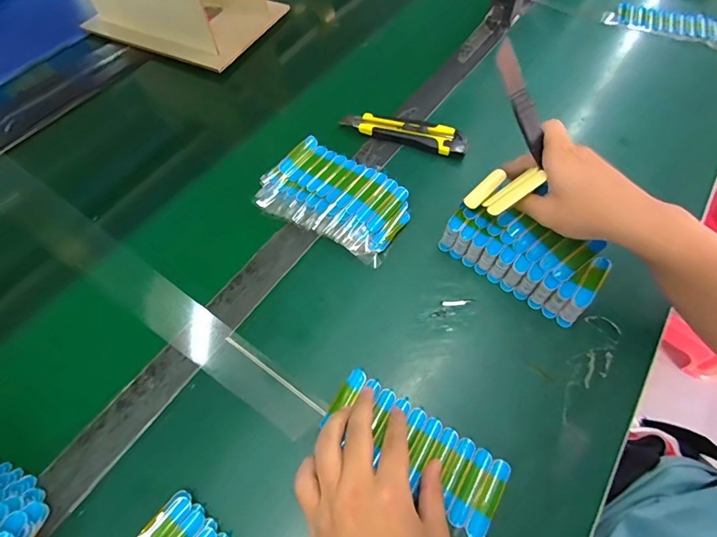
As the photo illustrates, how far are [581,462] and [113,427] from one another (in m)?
0.408

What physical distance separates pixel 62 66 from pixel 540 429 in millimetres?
1081

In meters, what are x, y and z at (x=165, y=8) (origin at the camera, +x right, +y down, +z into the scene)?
(-0.296, -0.402, 0.611)

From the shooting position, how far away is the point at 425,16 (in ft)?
2.012

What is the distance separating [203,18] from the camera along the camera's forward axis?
599 mm

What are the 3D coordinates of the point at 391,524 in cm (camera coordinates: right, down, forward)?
(2.1, 16.5, 26.6)

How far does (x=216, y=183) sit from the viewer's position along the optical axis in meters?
0.797

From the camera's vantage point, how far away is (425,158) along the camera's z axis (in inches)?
20.29

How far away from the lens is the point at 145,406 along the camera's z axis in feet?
1.226

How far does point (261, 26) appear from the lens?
0.672 m

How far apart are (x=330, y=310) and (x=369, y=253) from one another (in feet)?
0.259

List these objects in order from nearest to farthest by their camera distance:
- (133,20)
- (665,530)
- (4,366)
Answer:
(665,530) < (133,20) < (4,366)

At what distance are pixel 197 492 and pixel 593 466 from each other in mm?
332

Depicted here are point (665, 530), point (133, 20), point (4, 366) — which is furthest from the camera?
point (4, 366)

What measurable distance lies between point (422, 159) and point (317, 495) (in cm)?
39.2

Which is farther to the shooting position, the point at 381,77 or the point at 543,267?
the point at 381,77

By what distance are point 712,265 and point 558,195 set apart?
12.9 centimetres

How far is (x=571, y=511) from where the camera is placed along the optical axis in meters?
0.329

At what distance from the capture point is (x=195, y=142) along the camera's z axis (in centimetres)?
77.8

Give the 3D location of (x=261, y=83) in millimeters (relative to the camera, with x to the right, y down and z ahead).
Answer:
(-193, -368, 791)

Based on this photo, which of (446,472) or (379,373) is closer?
(446,472)

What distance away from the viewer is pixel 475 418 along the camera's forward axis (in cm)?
36.5
